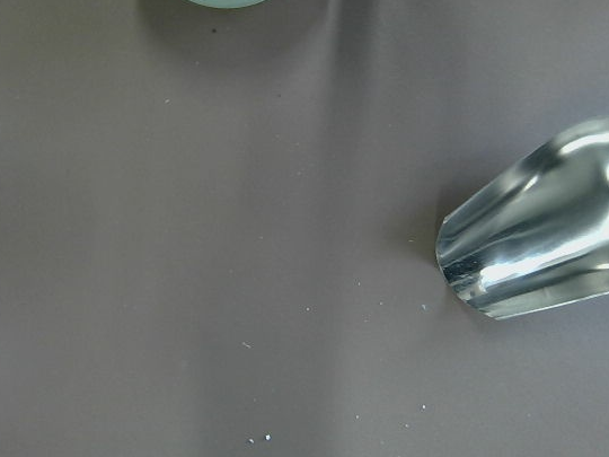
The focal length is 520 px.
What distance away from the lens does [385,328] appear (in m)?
0.34

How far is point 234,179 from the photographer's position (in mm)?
353

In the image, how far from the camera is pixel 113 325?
35.5 centimetres

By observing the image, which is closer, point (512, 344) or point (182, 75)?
point (512, 344)

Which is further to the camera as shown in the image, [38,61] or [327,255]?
[38,61]

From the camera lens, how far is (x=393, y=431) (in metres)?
0.33

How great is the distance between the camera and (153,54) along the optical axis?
363mm

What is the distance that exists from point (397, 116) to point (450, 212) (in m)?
0.07

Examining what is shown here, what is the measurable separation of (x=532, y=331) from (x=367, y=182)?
14.1 centimetres

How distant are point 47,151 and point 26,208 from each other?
0.04 meters

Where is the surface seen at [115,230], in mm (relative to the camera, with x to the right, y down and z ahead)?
(-129, 2, 358)

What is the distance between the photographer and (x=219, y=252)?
351mm

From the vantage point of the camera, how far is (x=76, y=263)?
360 millimetres

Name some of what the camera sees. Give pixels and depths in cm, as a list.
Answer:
- metal scoop [563,218]: 30.5 cm

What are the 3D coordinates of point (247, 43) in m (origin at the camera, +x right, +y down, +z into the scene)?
(-0.039, -0.127, 0.357)

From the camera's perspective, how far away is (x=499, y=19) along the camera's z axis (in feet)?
1.12

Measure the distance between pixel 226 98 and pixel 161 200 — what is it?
0.269ft
